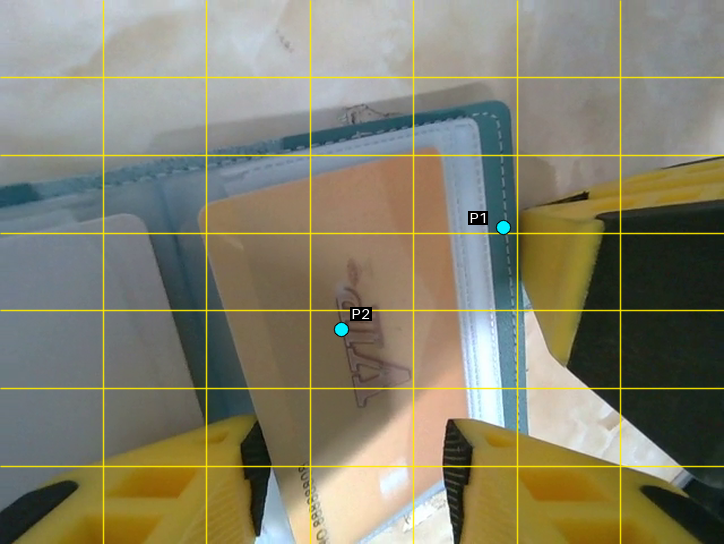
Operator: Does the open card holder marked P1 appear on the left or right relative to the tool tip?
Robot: Right
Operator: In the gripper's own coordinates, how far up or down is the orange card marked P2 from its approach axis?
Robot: 0.9 inches up
